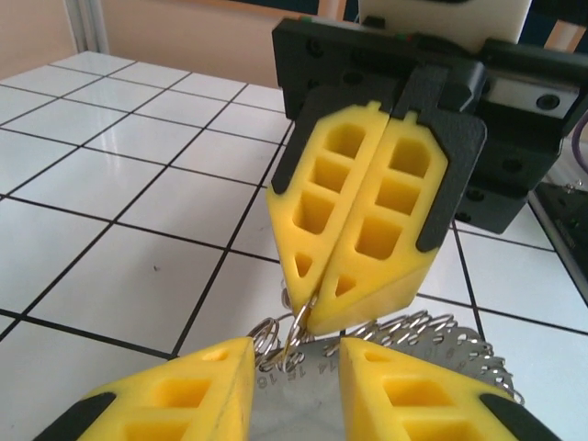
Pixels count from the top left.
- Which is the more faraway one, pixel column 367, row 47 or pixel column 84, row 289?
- Looks like pixel column 84, row 289.
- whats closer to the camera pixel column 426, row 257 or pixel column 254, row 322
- Pixel column 426, row 257 is closer to the camera.
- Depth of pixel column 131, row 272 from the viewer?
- About 0.265 meters from the camera.
